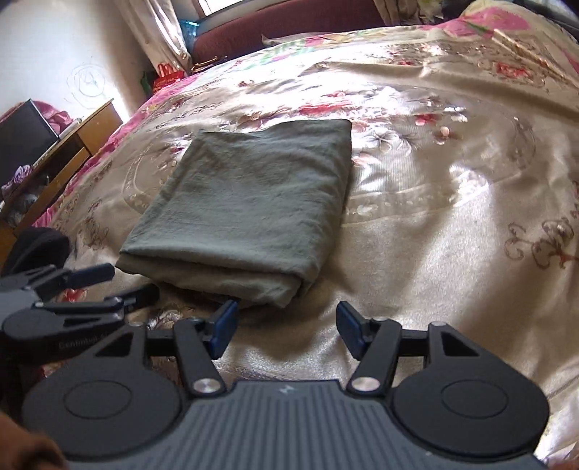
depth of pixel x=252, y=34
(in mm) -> It's 1681 millimetres away.
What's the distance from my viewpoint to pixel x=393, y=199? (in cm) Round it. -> I'd estimate 23 centimetres.
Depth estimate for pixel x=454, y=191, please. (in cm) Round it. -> It's roughly 21 centimetres from the lens.
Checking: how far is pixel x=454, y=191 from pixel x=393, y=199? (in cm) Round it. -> It's about 6 centimetres.
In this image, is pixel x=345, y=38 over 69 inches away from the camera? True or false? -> false
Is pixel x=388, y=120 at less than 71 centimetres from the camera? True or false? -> true
